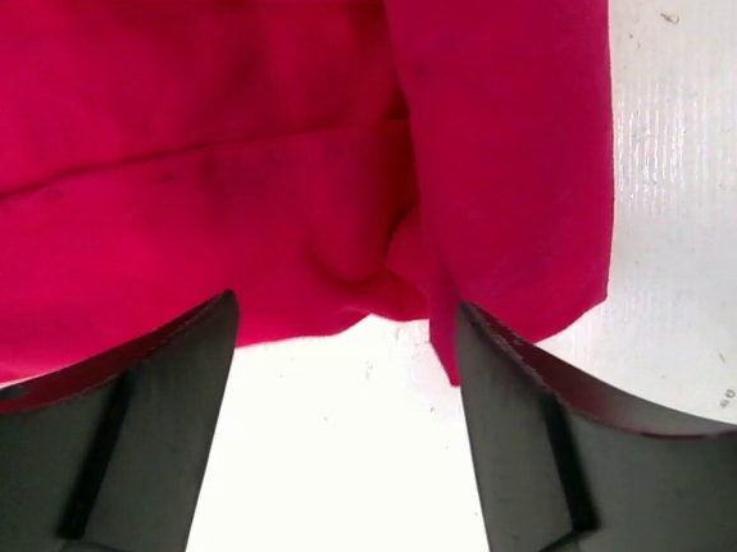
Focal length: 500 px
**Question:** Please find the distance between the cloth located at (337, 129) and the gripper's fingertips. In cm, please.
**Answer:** About 6.7cm straight-line.

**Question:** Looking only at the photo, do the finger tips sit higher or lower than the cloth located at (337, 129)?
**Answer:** The finger tips are lower in the photo.

